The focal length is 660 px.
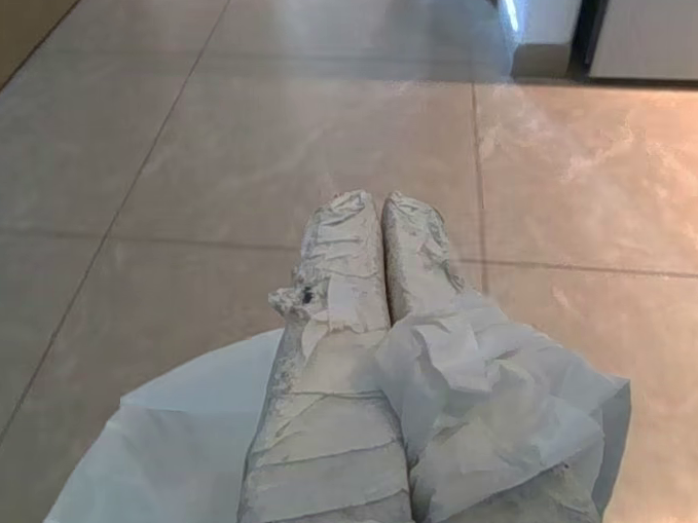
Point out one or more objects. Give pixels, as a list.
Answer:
- trash bag (503, 394)

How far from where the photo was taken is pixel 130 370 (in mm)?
898

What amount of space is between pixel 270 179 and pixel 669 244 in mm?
670

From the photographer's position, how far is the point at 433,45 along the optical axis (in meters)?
1.54

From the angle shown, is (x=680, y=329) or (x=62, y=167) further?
(x=62, y=167)

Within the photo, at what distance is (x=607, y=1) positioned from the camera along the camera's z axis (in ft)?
4.21

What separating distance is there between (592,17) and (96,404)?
45.55 inches

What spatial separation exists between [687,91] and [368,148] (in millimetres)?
689

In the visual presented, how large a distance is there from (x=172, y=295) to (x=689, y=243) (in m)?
0.81

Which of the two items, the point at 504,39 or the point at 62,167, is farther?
the point at 504,39

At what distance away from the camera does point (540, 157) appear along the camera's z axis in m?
1.24

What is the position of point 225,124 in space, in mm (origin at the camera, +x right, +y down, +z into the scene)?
(-250, -273, 1318)

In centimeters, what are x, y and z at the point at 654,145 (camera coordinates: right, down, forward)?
(56.8, -21.7, 126.6)

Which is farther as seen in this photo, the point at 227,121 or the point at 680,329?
the point at 227,121

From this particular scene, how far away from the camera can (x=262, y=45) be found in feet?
5.09

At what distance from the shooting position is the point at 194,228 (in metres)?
1.10

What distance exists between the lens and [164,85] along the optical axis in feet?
4.67

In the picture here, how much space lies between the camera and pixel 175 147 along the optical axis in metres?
1.27
